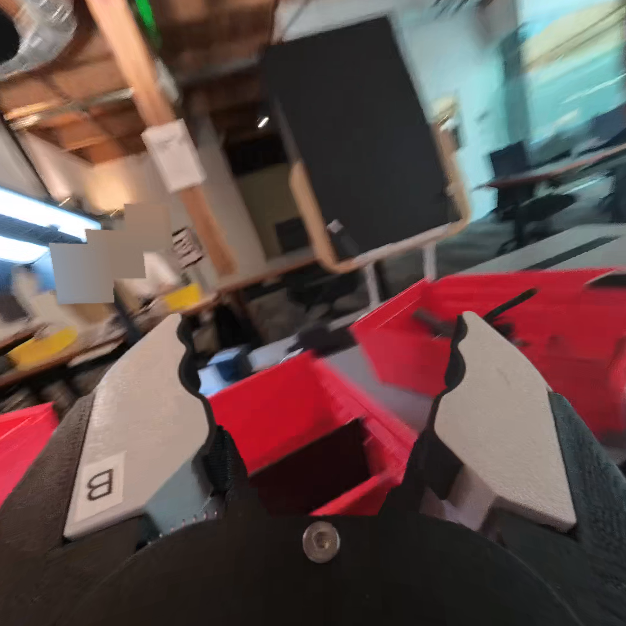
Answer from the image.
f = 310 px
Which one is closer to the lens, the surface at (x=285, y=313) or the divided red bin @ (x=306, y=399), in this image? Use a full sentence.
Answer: Comparing how far the surface at (x=285, y=313) and the divided red bin @ (x=306, y=399) are from the camera, the nearer is the divided red bin @ (x=306, y=399).
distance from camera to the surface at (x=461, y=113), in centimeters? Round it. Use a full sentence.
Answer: Seen from the camera, the surface at (x=461, y=113) lies at a depth of 493 centimeters.
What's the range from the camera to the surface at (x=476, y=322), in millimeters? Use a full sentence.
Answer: The surface at (x=476, y=322) is at a depth of 108 millimeters.
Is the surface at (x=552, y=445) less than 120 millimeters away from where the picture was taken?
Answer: Yes.
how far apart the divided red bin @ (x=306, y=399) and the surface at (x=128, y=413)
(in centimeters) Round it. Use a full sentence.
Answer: Measured point to point, the divided red bin @ (x=306, y=399) and the surface at (x=128, y=413) are 34 centimeters apart.
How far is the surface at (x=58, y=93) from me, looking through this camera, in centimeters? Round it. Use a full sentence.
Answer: The depth of the surface at (x=58, y=93) is 355 centimeters.
